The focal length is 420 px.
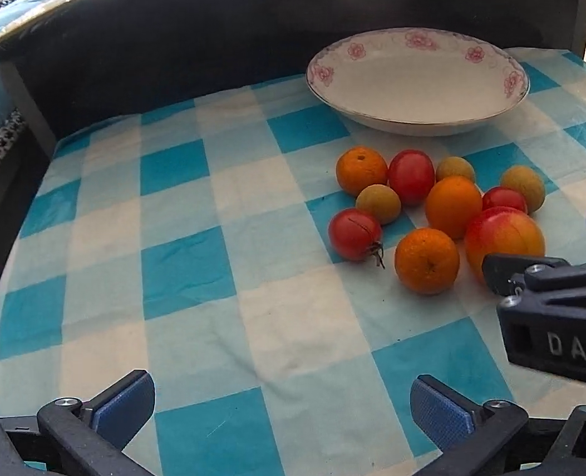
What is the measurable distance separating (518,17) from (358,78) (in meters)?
0.213

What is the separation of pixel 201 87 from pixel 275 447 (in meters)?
0.341

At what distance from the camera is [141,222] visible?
0.281 metres

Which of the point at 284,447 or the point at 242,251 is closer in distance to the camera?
the point at 284,447

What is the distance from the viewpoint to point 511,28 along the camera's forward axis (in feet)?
1.218

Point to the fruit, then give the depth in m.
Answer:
[426,260], 0.196 m

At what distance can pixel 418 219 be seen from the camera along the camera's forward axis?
24.7cm

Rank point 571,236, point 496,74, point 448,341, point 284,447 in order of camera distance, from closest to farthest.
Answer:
point 284,447, point 448,341, point 571,236, point 496,74

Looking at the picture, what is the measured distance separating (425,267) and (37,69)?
0.390m

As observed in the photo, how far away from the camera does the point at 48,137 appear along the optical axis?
0.385 meters

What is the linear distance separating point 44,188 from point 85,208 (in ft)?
0.248

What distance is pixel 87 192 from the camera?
1.039 feet

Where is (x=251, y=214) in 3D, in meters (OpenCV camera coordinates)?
(-0.027, -0.016, 0.271)

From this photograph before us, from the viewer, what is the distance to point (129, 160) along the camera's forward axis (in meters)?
0.338

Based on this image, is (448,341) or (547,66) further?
(547,66)

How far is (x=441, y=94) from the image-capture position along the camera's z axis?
321mm

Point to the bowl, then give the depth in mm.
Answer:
(416, 79), 340 mm

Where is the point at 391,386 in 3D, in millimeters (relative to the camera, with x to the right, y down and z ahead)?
(47, 68, 181)

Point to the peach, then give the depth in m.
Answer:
(503, 238), 0.183 m

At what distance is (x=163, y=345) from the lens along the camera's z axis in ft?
0.694
